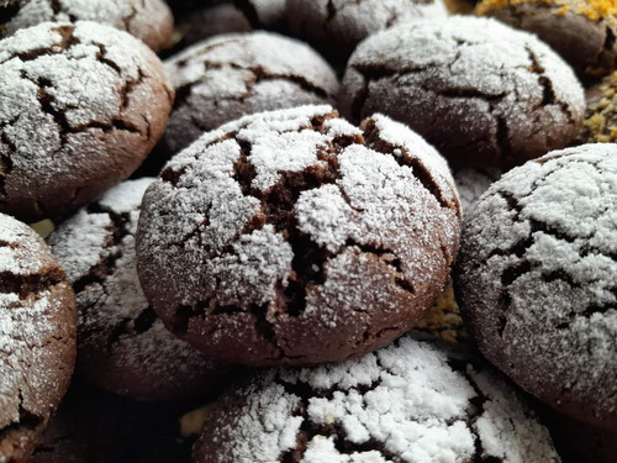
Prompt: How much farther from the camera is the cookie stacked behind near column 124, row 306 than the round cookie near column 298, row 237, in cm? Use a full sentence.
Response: The cookie stacked behind near column 124, row 306 sits deeper in the scene than the round cookie near column 298, row 237, by 2.1 cm.

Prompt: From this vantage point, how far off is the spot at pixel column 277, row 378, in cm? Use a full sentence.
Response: In camera coordinates, the spot at pixel column 277, row 378 has a depth of 14.8 cm.

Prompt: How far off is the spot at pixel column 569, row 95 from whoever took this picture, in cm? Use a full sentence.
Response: The spot at pixel column 569, row 95 is at a depth of 17.2 cm.

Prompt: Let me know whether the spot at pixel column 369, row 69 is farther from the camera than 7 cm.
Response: yes

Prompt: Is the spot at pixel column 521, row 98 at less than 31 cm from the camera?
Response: yes

